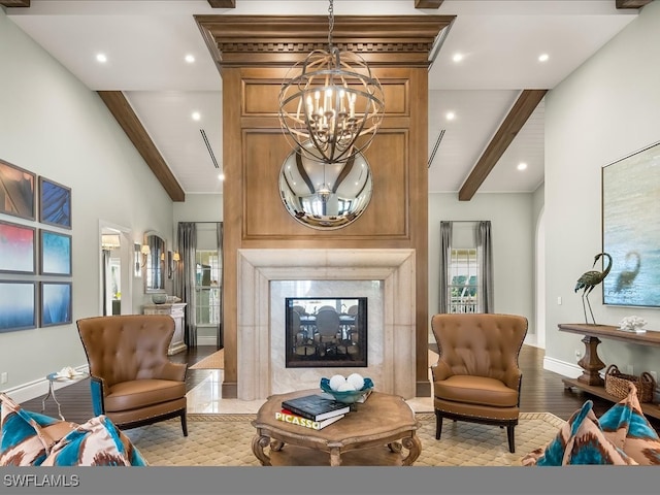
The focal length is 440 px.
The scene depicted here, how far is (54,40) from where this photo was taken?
4.86 meters

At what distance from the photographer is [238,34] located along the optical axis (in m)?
4.47

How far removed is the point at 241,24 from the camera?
4.41m

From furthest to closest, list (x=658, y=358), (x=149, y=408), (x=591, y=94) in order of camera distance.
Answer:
(x=591, y=94) > (x=658, y=358) > (x=149, y=408)

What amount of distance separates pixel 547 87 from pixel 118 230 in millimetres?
6595

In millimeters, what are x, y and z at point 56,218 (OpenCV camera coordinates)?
(-3237, -347, 5180)

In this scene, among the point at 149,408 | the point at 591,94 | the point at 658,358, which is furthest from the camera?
the point at 591,94

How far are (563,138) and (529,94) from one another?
94 cm

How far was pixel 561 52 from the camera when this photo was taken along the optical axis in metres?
5.08

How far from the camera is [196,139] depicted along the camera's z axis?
7.50 m

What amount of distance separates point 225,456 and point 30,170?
12.4 ft

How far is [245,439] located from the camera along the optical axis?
3432 mm

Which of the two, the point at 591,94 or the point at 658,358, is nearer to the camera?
the point at 658,358

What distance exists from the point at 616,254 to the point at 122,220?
6.80 metres

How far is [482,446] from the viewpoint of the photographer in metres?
3.31

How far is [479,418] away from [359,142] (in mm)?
2909

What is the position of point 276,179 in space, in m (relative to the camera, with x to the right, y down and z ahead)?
(-0.56, -0.71, 4.64)

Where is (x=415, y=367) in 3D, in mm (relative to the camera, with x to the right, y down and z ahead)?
(884, 1249, 4555)

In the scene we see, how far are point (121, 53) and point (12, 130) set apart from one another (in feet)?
4.81

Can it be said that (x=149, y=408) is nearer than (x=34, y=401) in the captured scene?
Yes

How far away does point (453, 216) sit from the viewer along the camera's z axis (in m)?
9.73

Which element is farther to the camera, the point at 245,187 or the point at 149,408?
the point at 245,187

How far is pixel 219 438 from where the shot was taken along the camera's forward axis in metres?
3.46
